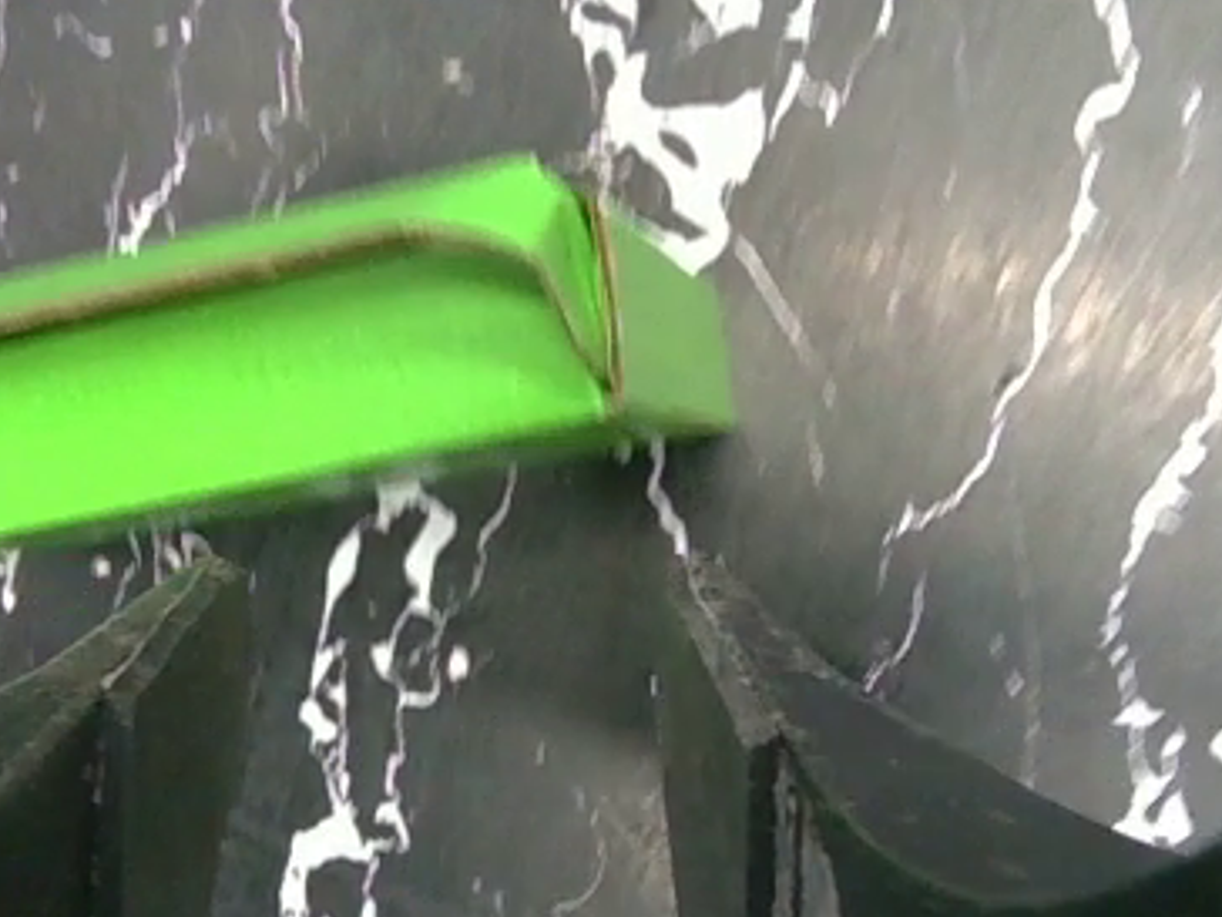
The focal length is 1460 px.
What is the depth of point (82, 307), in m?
0.172
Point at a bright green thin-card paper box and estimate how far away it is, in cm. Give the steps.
Pixel: (431, 324)
Edge pixels: (135, 258), (178, 520)
Span in pixels = √((178 - 135)² + (520 - 258)²) = 266 px
Physical span ≈ 3.3 cm
Depth = focal length × physical span / span in pixels = 1460 × 3.3 / 266 = 18.1 cm
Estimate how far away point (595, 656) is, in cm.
24.3
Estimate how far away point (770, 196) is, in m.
0.238
